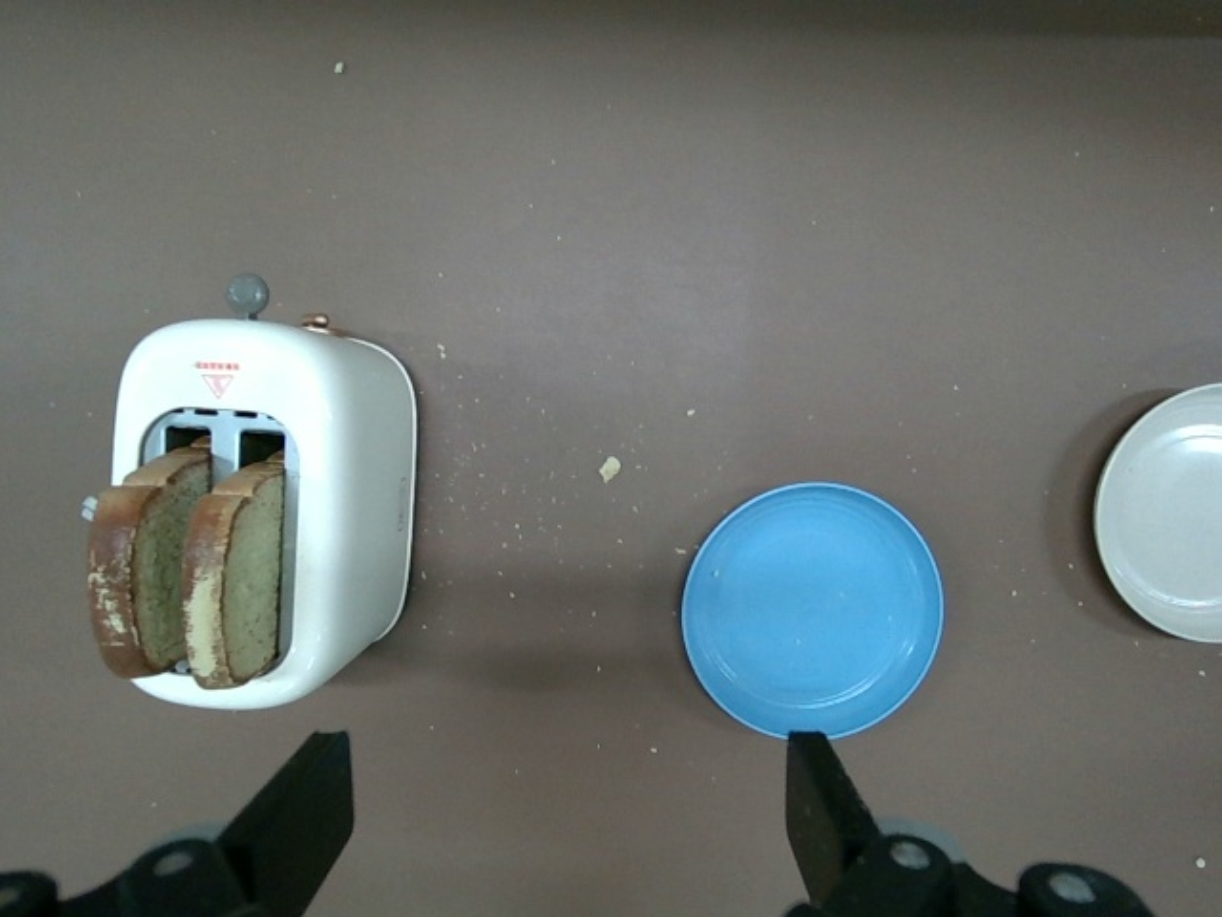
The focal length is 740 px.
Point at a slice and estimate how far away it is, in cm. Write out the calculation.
Pixel: (231, 562)
Opposite edges: (227, 685), (236, 472)
Apparent size = sqrt((236 - 227)^2 + (685 - 472)^2) = 213 px
Actual size: about 10.6 cm
Depth = focal length * actual size / apparent size = 740 * 10.6 / 213 = 36.8 cm
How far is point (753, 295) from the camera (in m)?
0.561
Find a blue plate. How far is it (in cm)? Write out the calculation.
Pixel: (812, 597)
Opposite edges: (682, 610), (942, 610)
Apparent size = 942 - 682 = 260 px
Actual size: about 19.7 cm
Depth = focal length * actual size / apparent size = 740 * 19.7 / 260 = 56.1 cm
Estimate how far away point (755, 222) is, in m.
0.557
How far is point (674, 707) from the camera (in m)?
0.581
